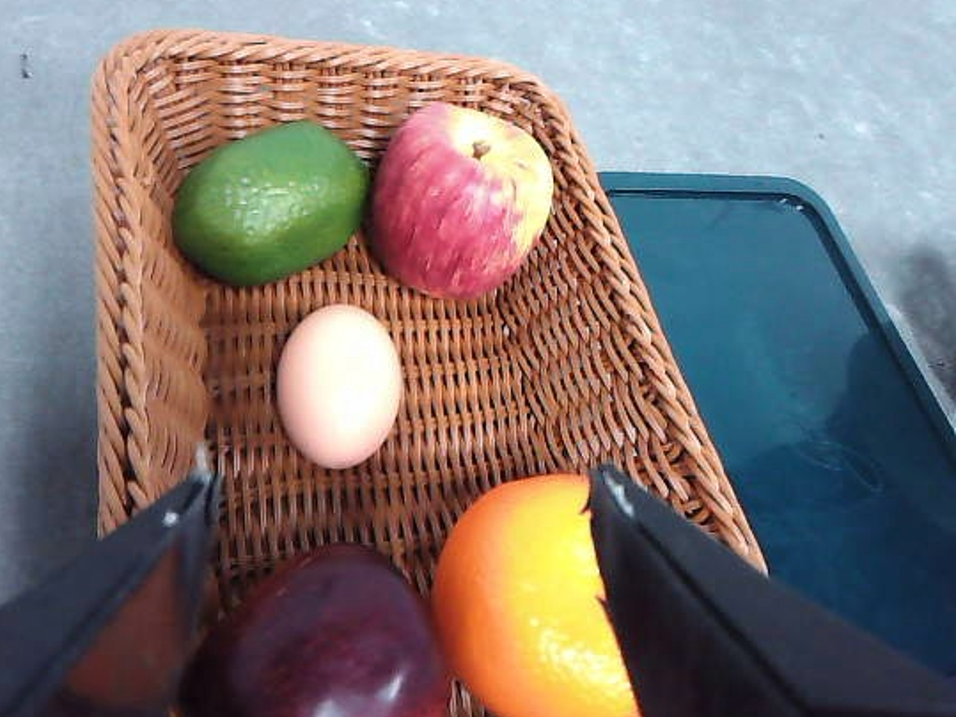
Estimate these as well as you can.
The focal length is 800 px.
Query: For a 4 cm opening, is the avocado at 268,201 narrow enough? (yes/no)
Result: No.
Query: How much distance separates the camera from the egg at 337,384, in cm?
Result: 27.1
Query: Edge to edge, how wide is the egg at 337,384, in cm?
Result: 4.4
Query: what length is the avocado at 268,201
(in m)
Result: 0.078
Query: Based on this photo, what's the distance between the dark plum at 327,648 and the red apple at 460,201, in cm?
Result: 15.9
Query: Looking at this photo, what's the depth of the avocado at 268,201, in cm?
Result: 28.6
